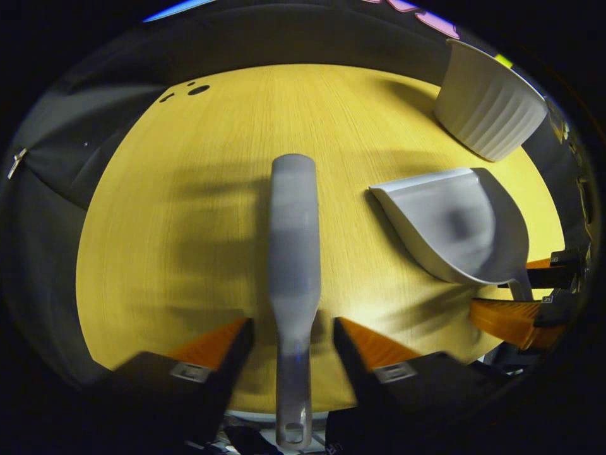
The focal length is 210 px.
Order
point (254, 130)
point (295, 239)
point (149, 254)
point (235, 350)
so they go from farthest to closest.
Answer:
point (254, 130) → point (149, 254) → point (295, 239) → point (235, 350)

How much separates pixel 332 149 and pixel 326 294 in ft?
0.589

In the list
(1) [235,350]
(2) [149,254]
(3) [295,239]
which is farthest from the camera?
(2) [149,254]

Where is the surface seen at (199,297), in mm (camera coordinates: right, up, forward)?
(-95, -73, 159)

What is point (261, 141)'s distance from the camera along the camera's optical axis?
0.744 ft

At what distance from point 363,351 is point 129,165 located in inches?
15.63

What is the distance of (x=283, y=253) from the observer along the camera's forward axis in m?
0.128

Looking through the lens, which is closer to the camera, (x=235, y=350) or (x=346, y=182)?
(x=235, y=350)

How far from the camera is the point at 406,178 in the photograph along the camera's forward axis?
0.205 meters

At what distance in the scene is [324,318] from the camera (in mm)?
155

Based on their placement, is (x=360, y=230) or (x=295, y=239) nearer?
(x=295, y=239)

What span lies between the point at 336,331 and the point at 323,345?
32 mm

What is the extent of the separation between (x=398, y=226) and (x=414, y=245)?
2.7 cm

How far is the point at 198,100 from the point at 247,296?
1.349ft

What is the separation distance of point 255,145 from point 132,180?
7.81 inches

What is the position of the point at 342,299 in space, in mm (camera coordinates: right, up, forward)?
(34, -69, 161)

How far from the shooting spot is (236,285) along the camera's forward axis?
0.539 feet

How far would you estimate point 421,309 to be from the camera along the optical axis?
0.154m

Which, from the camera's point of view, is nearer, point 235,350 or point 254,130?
point 235,350

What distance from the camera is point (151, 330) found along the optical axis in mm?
140

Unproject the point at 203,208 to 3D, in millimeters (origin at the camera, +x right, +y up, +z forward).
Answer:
(-104, 23, 193)

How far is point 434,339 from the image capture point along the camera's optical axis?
0.459ft

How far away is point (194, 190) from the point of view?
201mm
